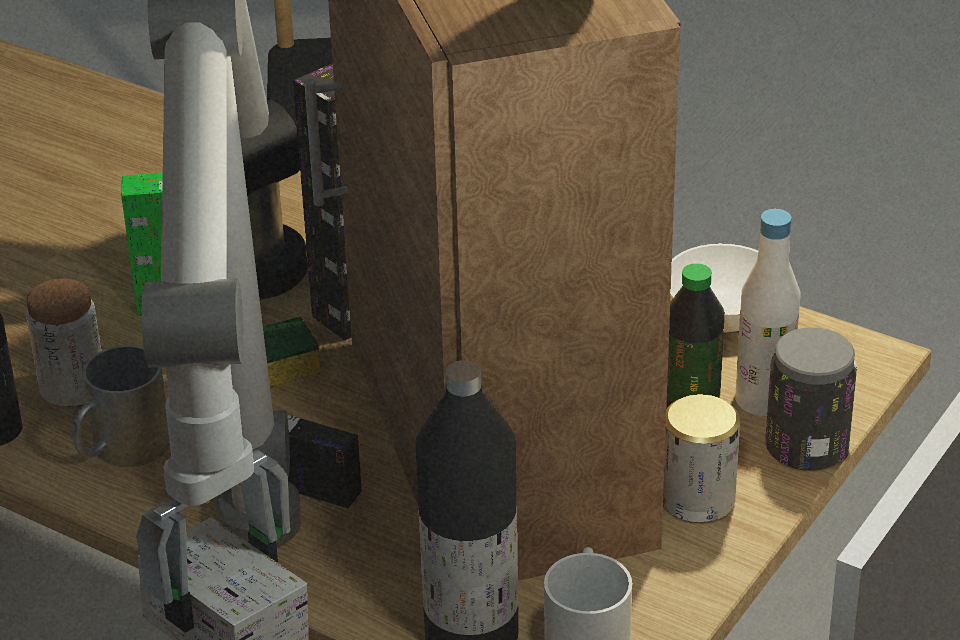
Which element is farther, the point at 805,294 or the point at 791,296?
the point at 805,294

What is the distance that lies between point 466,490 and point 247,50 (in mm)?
681

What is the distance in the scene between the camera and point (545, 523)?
2.142 m

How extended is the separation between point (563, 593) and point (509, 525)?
0.113 meters

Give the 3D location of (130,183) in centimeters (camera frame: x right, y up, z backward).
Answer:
(-37.9, 14.8, -245.3)

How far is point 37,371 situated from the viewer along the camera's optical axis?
7.839 feet

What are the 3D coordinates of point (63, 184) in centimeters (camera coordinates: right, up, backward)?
(-50.7, 16.5, -275.2)

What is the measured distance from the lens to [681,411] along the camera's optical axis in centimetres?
220.2

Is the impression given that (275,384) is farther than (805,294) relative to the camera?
No

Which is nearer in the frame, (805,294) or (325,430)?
(325,430)

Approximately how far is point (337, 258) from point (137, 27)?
2.509 metres

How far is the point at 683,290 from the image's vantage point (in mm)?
2298

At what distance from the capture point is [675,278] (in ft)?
8.248

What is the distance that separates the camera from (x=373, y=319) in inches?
90.86

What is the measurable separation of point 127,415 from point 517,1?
0.654m

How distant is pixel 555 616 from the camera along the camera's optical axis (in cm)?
202.4

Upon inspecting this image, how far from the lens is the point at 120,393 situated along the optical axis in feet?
7.431
